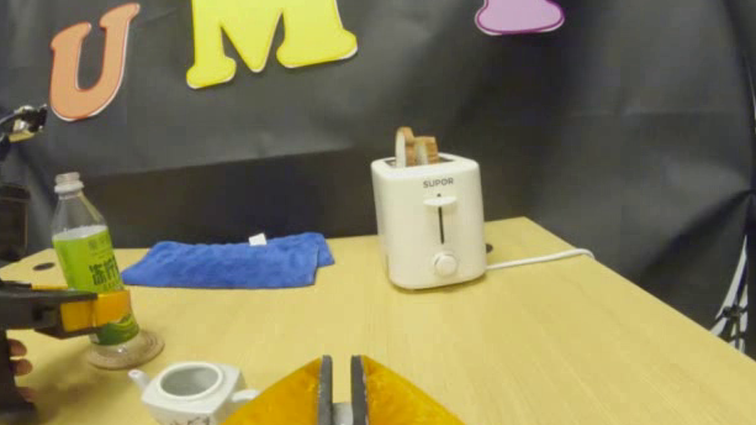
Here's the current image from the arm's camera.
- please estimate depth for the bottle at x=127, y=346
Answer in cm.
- 34.4 centimeters
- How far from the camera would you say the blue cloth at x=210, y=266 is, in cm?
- 62.4 centimeters
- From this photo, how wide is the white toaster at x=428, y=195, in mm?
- 130 millimeters
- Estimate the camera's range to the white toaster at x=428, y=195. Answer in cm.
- 45.6 centimeters
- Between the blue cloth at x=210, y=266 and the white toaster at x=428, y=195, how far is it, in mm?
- 370 millimeters
